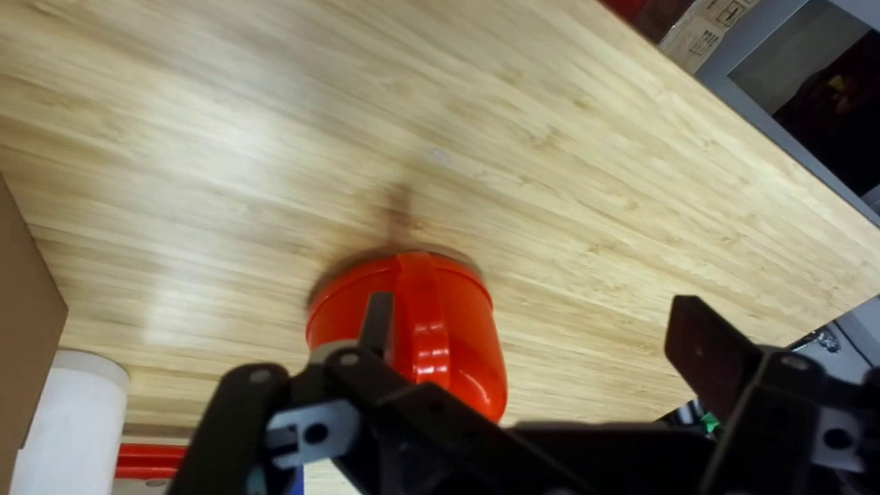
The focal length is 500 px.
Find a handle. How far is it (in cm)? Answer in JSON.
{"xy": [416, 291], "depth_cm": 20.7}
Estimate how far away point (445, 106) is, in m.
0.209
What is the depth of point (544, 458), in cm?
7.7
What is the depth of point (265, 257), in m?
0.254
